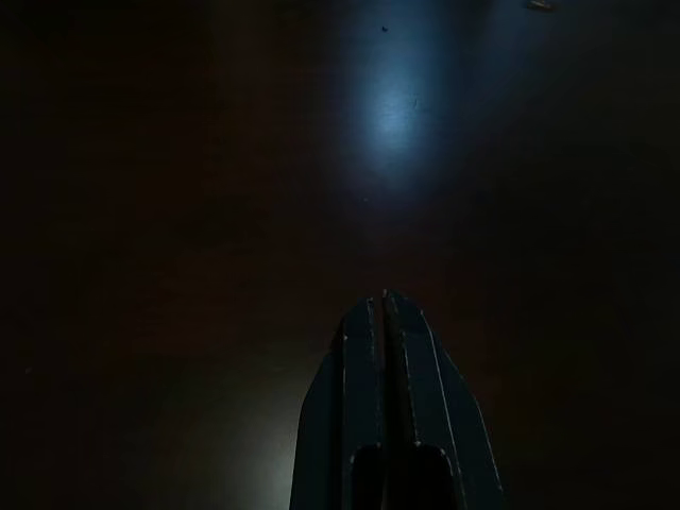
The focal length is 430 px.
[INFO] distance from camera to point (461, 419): 69 millimeters
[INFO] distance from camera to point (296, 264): 179 millimeters
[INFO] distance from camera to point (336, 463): 65 millimeters
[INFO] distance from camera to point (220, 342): 154 millimeters
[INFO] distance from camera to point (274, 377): 146 millimeters
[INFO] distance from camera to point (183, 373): 146 millimeters
